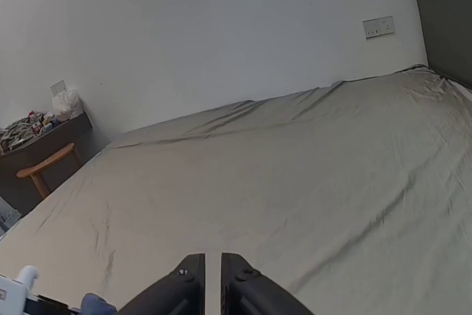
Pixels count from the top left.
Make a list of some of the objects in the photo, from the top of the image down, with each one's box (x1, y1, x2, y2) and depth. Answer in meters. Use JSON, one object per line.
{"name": "white wall socket", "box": [362, 15, 395, 39], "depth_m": 1.163}
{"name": "white plastic bag", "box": [52, 90, 83, 122], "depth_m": 1.788}
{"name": "wooden chair", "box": [16, 143, 82, 200], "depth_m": 1.356}

